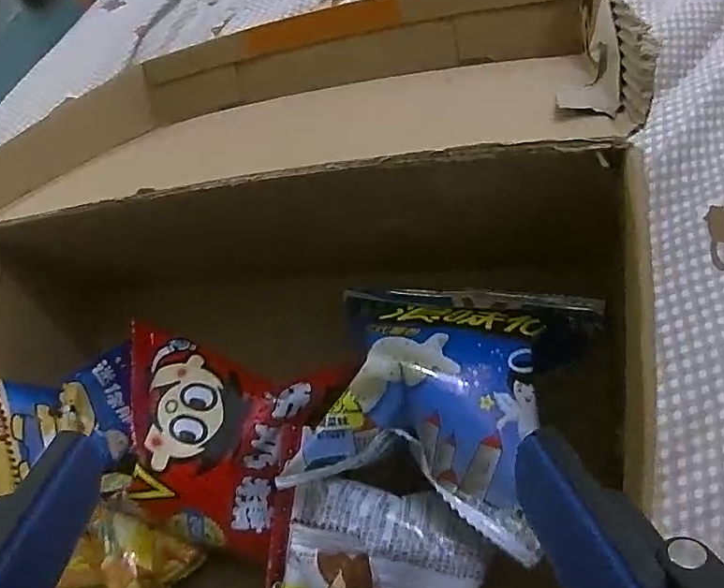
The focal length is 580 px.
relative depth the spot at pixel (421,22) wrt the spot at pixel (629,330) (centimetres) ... 15.7
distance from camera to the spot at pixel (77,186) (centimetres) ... 23.8
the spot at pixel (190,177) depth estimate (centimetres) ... 19.0
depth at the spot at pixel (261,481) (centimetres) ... 20.7
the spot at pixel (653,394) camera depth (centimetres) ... 12.0
